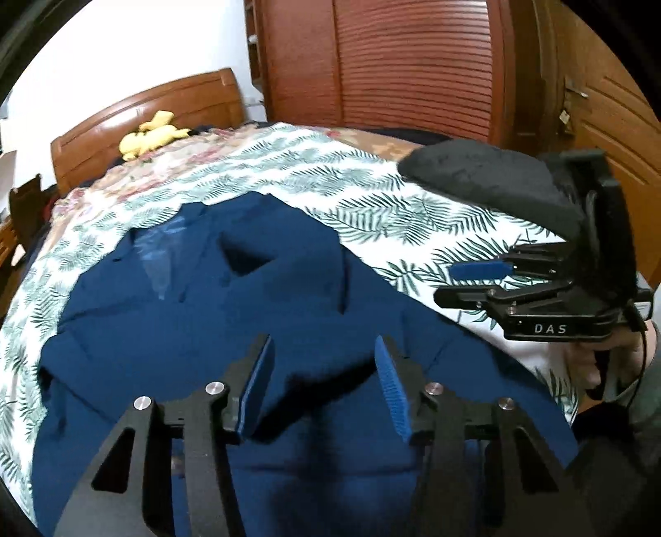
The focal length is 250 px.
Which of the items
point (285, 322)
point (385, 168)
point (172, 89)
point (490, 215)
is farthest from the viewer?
point (172, 89)

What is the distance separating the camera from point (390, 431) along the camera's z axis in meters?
0.13

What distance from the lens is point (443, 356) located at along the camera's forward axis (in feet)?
0.54

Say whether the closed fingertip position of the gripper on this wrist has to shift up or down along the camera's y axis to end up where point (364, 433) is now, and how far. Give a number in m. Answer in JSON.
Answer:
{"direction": "down", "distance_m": 0.057}

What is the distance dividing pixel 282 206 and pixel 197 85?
1529 mm

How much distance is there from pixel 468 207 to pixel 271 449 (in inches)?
15.52

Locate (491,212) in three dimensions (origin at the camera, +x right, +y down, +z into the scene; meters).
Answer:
(0.250, -0.102, 0.315)

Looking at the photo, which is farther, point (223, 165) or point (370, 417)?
point (223, 165)

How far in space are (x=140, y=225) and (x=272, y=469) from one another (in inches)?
21.62

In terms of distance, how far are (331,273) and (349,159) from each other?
1.345 ft

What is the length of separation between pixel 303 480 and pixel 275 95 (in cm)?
157.1

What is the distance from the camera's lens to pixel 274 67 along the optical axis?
39.59 inches

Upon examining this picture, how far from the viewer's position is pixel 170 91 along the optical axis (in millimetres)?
1019

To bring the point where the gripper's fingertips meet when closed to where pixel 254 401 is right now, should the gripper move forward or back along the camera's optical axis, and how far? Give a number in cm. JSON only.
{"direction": "back", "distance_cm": 5.1}

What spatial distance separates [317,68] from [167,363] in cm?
115.0

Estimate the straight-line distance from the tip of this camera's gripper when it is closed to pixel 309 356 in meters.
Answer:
0.04

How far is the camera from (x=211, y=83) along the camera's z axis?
115.3 cm

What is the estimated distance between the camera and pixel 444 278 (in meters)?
0.24

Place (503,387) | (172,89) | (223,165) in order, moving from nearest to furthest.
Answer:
(503,387) < (223,165) < (172,89)

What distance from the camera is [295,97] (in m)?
1.03

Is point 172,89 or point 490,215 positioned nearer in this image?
point 490,215

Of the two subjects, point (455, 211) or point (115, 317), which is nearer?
point (115, 317)

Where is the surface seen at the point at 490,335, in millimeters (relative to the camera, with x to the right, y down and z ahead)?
(135, 45, 174)

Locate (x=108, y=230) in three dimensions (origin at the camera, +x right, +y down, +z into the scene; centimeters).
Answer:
(-53.9, -12.5, 45.9)

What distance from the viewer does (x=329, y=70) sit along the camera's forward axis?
2.516 ft

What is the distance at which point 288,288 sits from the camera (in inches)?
8.91

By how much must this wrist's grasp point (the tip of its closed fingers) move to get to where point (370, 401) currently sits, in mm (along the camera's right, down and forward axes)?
(29, 43, 18)
